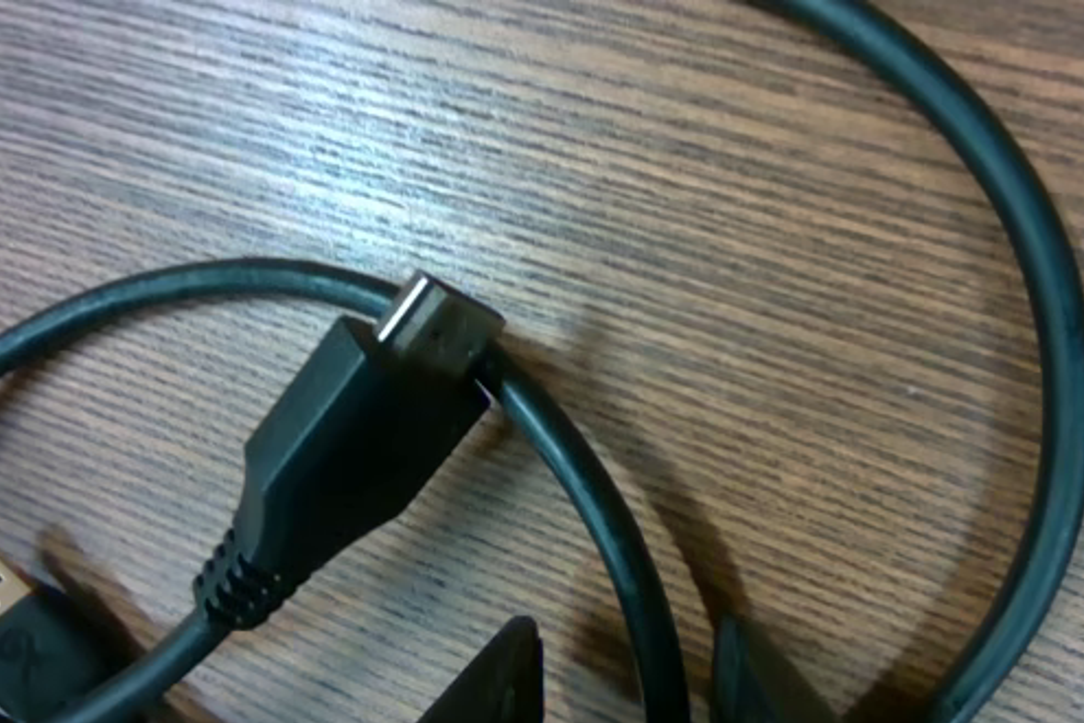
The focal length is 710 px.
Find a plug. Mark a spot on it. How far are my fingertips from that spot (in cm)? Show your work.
Where the fingertips would meet: pixel (635, 653), depth ≈ 9.5 cm
Plug: pixel (377, 408), depth ≈ 8.2 cm
Ahead = object depth - fingertip depth = 8.2 - 9.5 = -1.3 cm
Right of the fingertips ≈ -3.0 cm
Down from the fingertips ≈ -3.3 cm
Distance = sqrt(ahead^2 + right^2 + down^2) = sqrt((-1.3)^2 + (-3.0)^2 + (-3.3)^2) = 4.6 cm
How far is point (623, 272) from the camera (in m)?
0.100
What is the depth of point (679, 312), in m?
0.098
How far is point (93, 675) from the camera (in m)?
0.117
